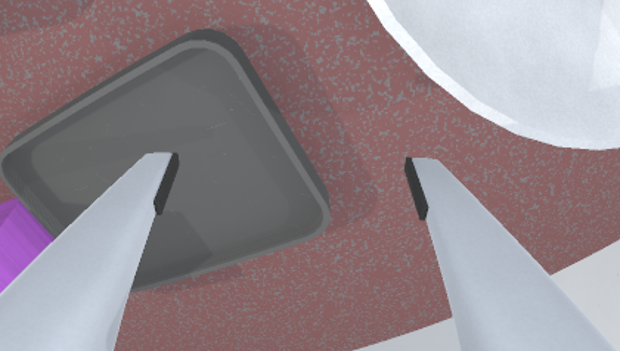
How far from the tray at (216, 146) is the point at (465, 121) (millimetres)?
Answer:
92
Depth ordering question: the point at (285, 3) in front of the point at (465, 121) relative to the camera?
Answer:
Yes.
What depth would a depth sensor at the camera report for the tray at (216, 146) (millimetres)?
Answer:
161
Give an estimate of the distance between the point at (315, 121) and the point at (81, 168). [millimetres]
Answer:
96
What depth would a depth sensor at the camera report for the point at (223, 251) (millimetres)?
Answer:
194
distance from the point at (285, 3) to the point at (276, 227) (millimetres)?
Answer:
92
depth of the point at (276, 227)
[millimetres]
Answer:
185
